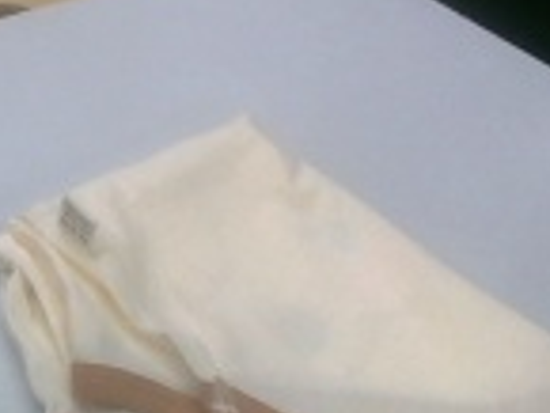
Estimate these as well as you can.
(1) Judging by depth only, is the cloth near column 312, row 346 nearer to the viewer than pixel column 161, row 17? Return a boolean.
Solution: True
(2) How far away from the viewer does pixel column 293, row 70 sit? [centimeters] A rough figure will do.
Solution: It's about 44 centimeters away.
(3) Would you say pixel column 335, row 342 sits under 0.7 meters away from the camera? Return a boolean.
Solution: True
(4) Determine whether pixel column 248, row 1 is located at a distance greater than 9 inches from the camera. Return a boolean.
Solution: True
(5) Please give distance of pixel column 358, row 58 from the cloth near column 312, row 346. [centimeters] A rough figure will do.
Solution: Roughly 21 centimeters in a straight line.
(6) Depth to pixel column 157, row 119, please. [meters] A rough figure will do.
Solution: Maybe 0.38 meters.
